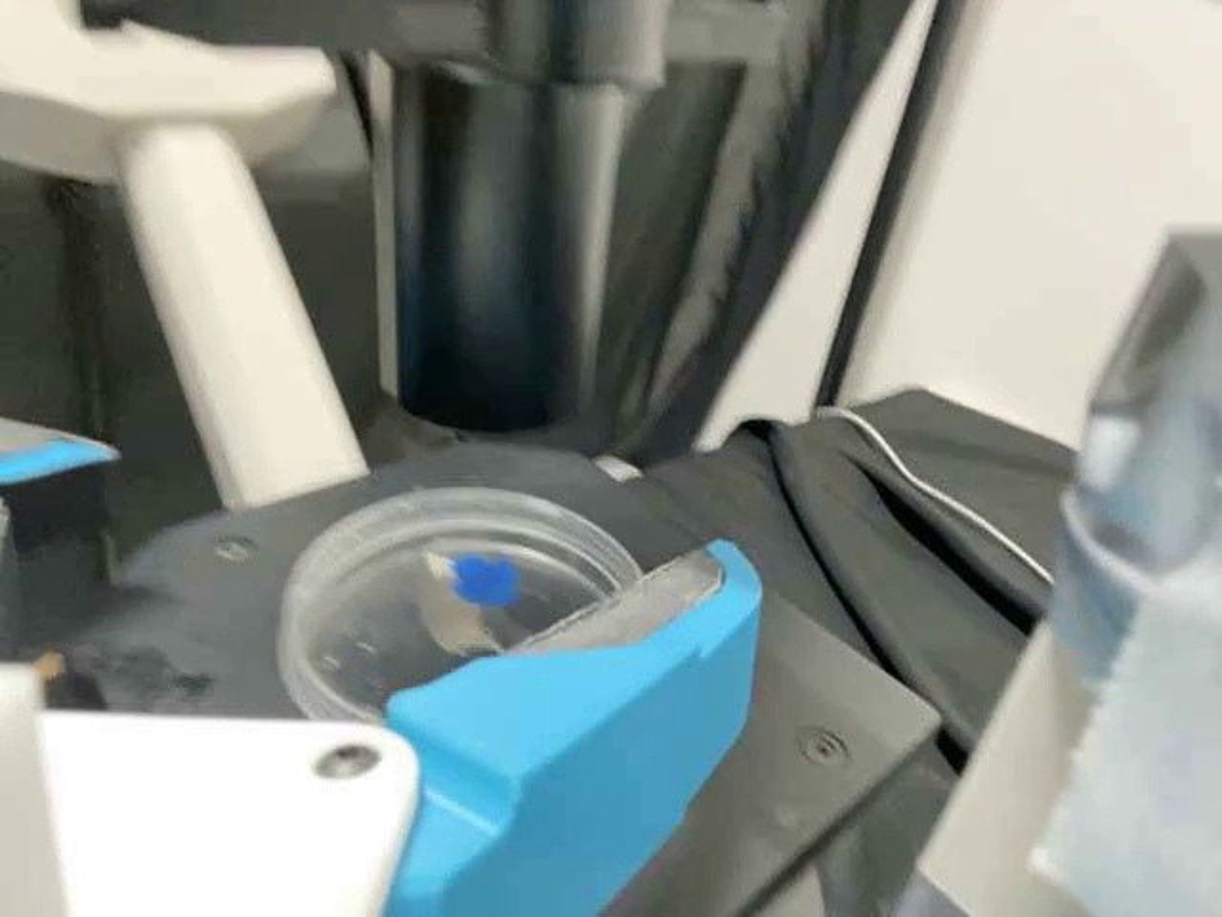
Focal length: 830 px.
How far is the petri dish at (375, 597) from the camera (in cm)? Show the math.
True span ≈ 9.4 cm
Edges: (279, 662), (566, 509)
Apparent span = sqrt((566 - 279)^2 + (662 - 509)^2) = 325 px
Distance from the camera = focal length * true span / apparent span = 830 * 9.4 / 325 = 24.0 cm
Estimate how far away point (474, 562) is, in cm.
24.8
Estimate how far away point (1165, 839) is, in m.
0.06
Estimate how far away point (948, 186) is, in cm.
99.0
